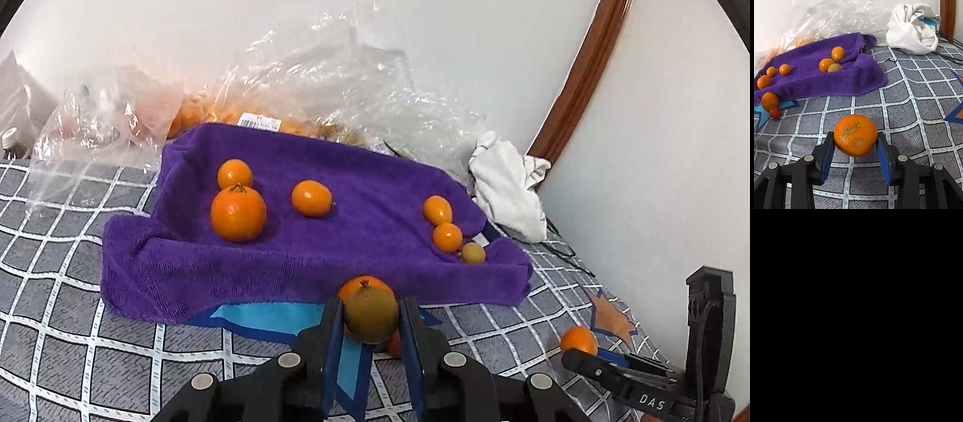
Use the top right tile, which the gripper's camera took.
Not the length, the width: how wide is the big orange @ (855, 135)? Give it in meters.
0.039

Tell me the distance from the viewpoint to the big orange @ (855, 135). Give it in meters.
0.101

